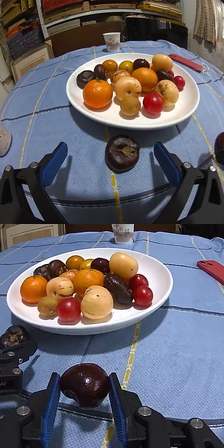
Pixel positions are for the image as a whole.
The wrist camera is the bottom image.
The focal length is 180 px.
Operator: What distance is the dark purple fruit near (85,387) from the camera at?
[a] 4in
[b] 2in
[c] 1in
Robot: a
Operator: Camera-to-pixel (114,426) range?
[a] 3in
[b] 5in
Robot: b
Operator: What's the z-distance of pixel (91,278) from the camera?
[a] 5in
[b] 9in
[c] 16in
Robot: b
Operator: How far back from the lens is pixel (165,263)?
[a] 24in
[b] 5in
[c] 14in
[d] 8in
Robot: c
